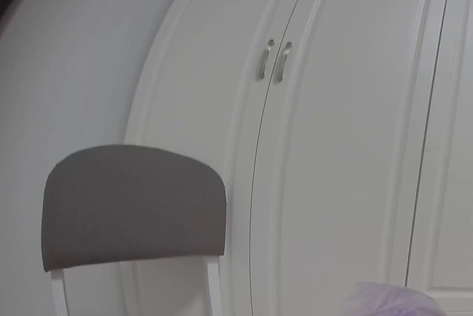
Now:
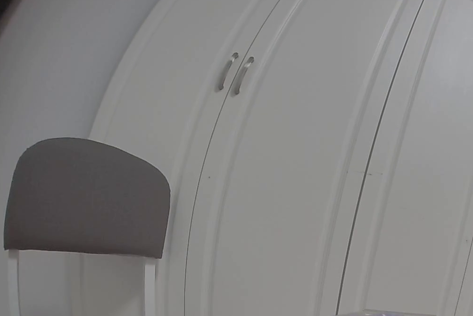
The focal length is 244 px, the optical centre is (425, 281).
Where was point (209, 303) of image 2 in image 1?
[276, 294]
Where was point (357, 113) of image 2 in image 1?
[407, 89]
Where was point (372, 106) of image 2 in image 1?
[421, 81]
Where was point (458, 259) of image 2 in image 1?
out of view
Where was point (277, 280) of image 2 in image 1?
[345, 264]
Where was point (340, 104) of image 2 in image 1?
[389, 81]
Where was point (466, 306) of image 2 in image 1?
out of view
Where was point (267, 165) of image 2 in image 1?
[323, 150]
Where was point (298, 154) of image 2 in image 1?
[354, 135]
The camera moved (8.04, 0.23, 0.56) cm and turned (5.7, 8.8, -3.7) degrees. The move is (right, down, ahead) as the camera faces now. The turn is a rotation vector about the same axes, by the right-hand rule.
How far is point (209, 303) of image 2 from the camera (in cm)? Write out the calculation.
Same point in image 1: (276, 294)
Lens distortion: too large to triangulate
Estimated depth ≈ 47.5 cm
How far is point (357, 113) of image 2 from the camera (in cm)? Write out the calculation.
Same point in image 1: (407, 89)
Lens distortion: too large to triangulate
Estimated depth ≈ 55.2 cm
